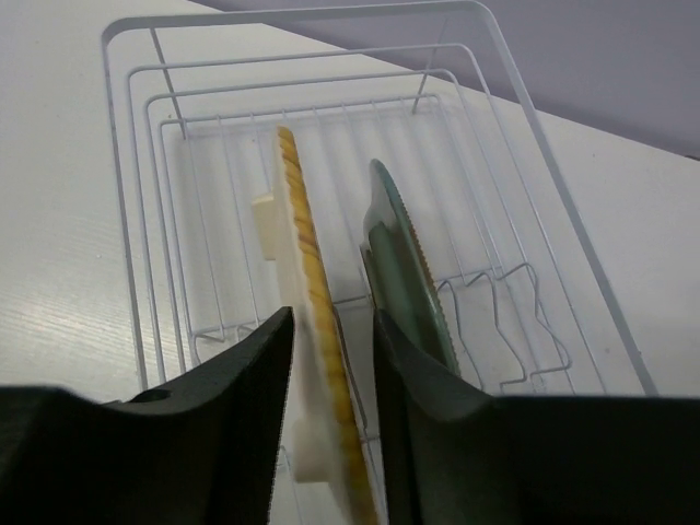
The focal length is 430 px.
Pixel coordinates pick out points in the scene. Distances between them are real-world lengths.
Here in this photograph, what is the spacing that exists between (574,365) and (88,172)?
18.47 inches

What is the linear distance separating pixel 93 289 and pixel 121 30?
0.195m

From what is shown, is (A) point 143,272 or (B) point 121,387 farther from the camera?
(A) point 143,272

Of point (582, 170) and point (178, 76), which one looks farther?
point (582, 170)

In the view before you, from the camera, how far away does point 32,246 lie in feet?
1.128

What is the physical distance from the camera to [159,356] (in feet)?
1.090

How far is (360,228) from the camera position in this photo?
39.9 centimetres

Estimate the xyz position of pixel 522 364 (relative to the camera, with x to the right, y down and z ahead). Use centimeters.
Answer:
(15.4, 8.8, 37.8)

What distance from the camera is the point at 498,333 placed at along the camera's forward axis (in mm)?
386

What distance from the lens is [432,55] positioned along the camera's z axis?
17.00 inches

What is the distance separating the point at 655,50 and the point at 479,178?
203 millimetres

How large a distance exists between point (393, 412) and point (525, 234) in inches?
14.97

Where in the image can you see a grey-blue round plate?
(399, 255)

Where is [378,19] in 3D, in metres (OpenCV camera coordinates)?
(0.031, -0.252, 0.434)

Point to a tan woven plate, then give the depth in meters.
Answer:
(307, 244), 0.153 meters

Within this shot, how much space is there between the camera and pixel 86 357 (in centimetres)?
32.3

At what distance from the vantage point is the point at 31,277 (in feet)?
1.102

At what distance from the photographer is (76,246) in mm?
350

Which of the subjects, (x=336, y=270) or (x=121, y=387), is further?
(x=336, y=270)
